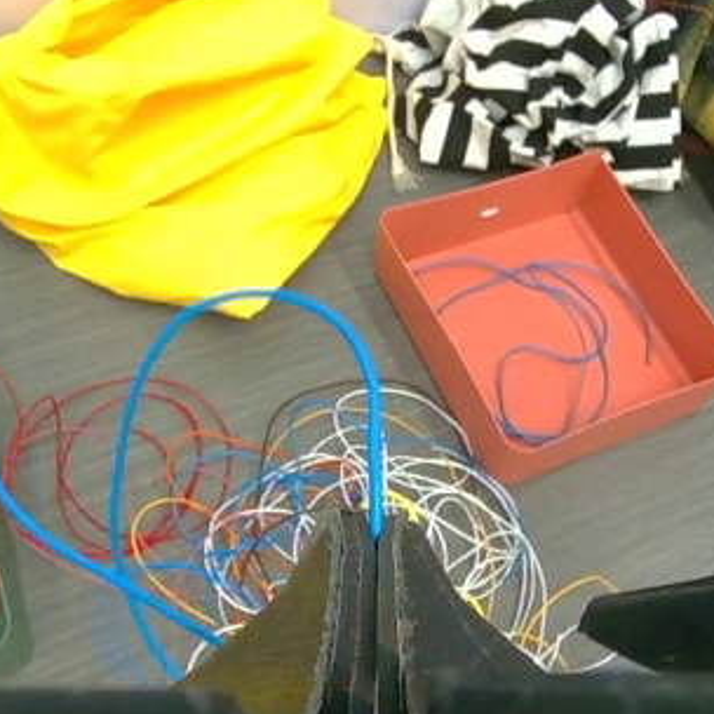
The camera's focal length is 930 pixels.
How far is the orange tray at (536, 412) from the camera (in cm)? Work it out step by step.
True span ≈ 20.6 cm
Edge pixels: (485, 185), (625, 438)
Apparent span = √((625 − 485)² + (438 − 185)²) = 289 px
Distance from the camera = focal length × true span / apparent span = 930 × 20.6 / 289 = 66.3 cm
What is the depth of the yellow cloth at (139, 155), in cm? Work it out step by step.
True span ≈ 26.1 cm
Edge pixels: (28, 238), (330, 14)
Apparent span = √((330 − 28)² + (238 − 14)²) = 376 px
Distance from the camera = focal length × true span / apparent span = 930 × 26.1 / 376 = 64.6 cm
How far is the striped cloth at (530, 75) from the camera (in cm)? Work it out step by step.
True span ≈ 23.0 cm
Edge pixels: (396, 60), (676, 92)
Apparent span = √((676 − 396)² + (92 − 60)²) = 282 px
Distance from the camera = focal length × true span / apparent span = 930 × 23.0 / 282 = 75.9 cm
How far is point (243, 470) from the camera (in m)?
0.601
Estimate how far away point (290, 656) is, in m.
0.086
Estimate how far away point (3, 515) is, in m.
0.551
